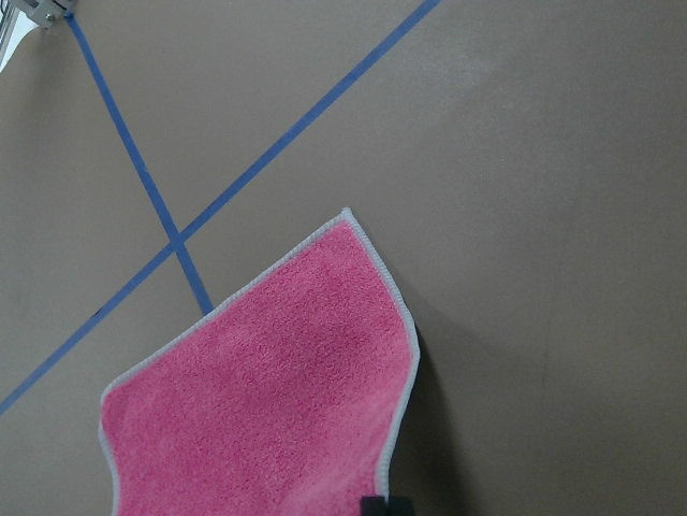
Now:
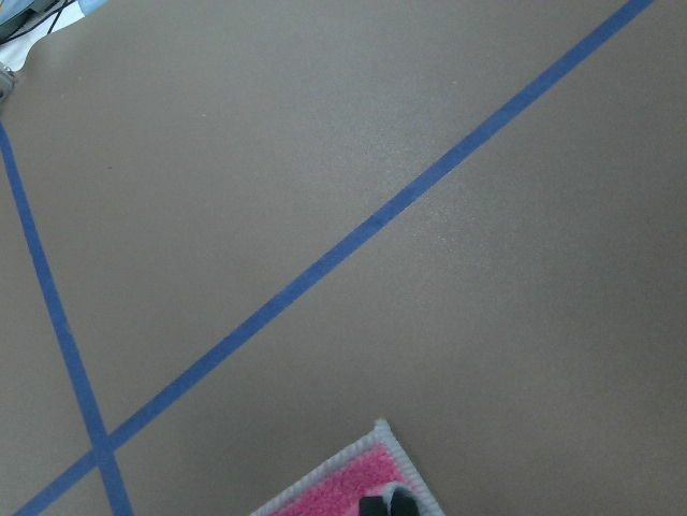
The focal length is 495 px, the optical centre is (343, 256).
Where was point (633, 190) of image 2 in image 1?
[526, 39]
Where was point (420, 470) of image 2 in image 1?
[368, 232]
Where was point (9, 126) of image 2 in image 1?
[83, 23]
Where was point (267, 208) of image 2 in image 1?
[277, 73]
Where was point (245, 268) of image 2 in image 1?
[262, 118]
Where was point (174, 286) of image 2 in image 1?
[215, 135]
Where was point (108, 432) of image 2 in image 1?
[179, 231]
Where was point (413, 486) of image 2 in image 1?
[362, 241]
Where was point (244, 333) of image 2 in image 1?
[262, 162]
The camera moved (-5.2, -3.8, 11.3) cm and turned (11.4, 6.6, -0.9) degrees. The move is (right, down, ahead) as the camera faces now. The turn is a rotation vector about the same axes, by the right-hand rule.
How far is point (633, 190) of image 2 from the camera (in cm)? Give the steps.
In image 1: (526, 39)
Lens distortion: small
Without the rotation = (526, 39) rotated by (-11.4, -6.6, 0.9) degrees = (457, 156)
Parallax in x = 457 - 633 = -176 px
Pixels from centre = 457 - 343 = 114 px
Depth = (focal length · move right - pixels from centre · move ahead) / parallax = (495 · (-5.2) - 114 · 11.3) / (-176) = (-2574 - 1288.2) / (-176) = -3862.2 / (-176) = 21.9 cm
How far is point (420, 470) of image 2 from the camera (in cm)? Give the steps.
In image 1: (368, 232)
Lens distortion: small
Without the rotation = (368, 232) rotated by (-11.4, -6.6, 0.9) degrees = (310, 331)
Parallax in y = 331 - 470 = -139 px
Pixels from centre = 331 - 256 = 75 px
Depth = (focal length · move down - pixels from centre · move ahead) / parallax = (495 · (-3.8) - 75 · 11.3) / (-139) = (-1881 - 847.5) / (-139) = -2728.5 / (-139) = 19.6 cm
